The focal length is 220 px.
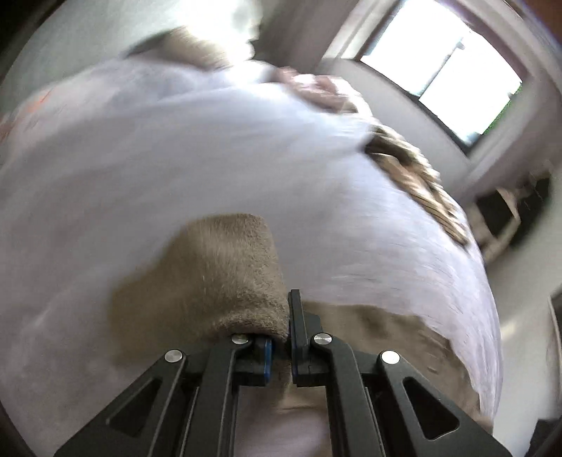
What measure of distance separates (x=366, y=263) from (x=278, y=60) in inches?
71.01

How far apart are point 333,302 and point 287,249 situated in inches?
4.08

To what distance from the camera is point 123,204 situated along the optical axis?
21.9 centimetres

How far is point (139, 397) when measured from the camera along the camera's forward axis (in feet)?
0.13

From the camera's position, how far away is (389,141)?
2.495 ft

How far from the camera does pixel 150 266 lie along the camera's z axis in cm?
20.1

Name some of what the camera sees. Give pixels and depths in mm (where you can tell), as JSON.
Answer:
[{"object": "window", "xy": [442, 70]}, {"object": "brown patterned cloth", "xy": [415, 175], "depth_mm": 768}]

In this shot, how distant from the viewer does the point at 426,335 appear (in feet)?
1.10

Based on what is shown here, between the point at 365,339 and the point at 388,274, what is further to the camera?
the point at 388,274

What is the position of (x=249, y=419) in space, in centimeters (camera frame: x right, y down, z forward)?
(-3.4, 18.6, 16.7)

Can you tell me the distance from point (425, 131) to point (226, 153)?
1820 millimetres

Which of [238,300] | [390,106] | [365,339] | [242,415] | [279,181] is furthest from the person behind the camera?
[390,106]

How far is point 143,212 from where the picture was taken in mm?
228

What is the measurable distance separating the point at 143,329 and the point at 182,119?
40.6cm

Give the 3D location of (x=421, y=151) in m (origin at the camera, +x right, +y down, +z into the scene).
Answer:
(1.194, -0.768, 1.461)

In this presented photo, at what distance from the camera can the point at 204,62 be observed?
584 millimetres

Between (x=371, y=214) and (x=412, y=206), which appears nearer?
(x=371, y=214)

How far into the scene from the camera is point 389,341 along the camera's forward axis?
0.972 ft
